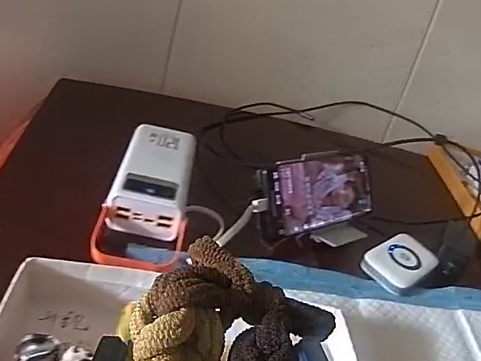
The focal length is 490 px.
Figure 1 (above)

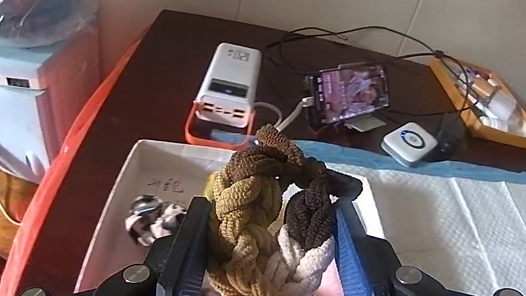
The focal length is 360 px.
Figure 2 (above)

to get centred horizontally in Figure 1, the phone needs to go left.
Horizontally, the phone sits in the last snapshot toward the right.
